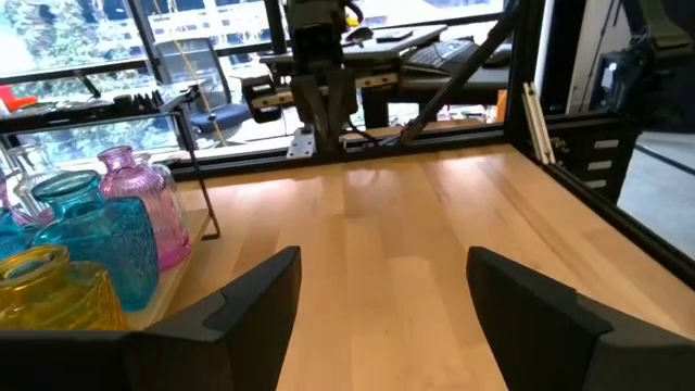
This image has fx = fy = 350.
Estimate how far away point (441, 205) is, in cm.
50.6
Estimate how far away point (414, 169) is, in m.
0.619
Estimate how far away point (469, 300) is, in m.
0.349
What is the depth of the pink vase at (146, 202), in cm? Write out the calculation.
Actual size ≈ 13.2 cm
Edge pixels: (106, 150), (186, 255)
Size in pixels = √((186 - 106)² + (255 - 150)²) = 132 px
Distance from the camera = focal length × actual size / size in pixels = 350 × 13.2 / 132 = 35.0 cm
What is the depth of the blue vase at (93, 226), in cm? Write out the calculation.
Actual size ≈ 12.2 cm
Edge pixels: (37, 185), (158, 273)
Size in pixels = √((158 - 37)² + (273 - 185)²) = 150 px
Distance from the camera = focal length × actual size / size in pixels = 350 × 12.2 / 150 = 28.5 cm
